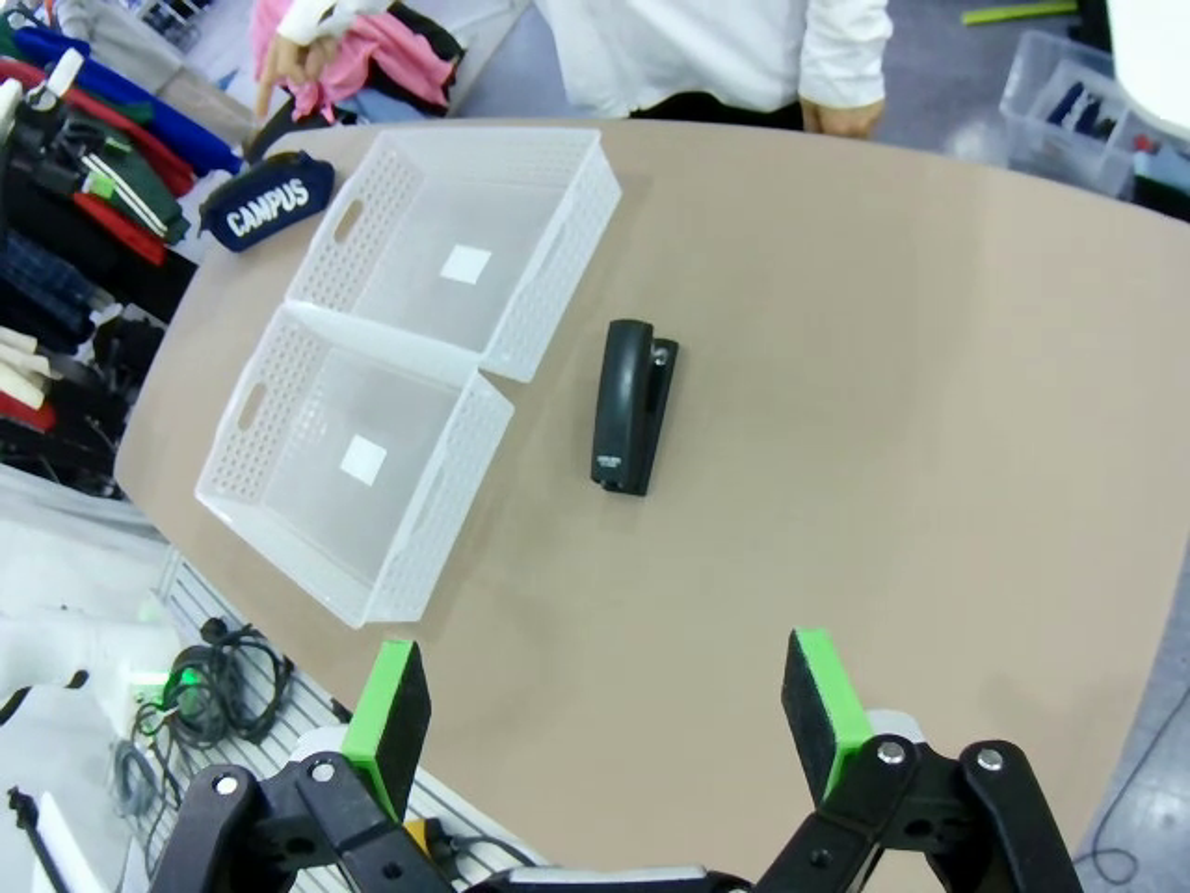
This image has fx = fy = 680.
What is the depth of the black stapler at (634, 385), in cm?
46.1
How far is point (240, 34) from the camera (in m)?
3.388
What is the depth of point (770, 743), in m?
0.387
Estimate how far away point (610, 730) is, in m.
0.434
